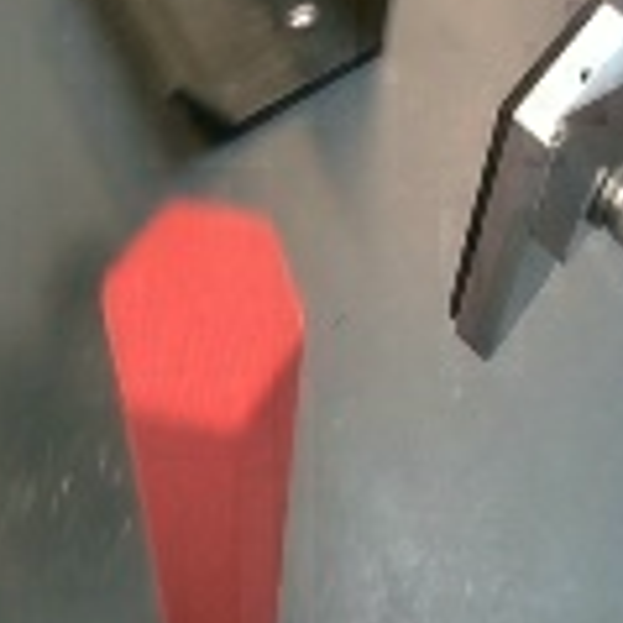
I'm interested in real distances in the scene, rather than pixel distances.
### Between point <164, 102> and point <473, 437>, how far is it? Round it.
That's roughly 16 cm.

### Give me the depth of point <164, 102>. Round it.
It's roughly 34 cm from the lens.

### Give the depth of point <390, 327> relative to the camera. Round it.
31 cm, roughly.

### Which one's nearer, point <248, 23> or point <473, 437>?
Point <473, 437> is the nearer one.

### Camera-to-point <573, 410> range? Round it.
30 cm or so.

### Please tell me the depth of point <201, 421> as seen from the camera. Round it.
12 cm.

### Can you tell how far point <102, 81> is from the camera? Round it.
Approximately 35 cm.

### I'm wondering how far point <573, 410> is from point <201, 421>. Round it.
roughly 21 cm

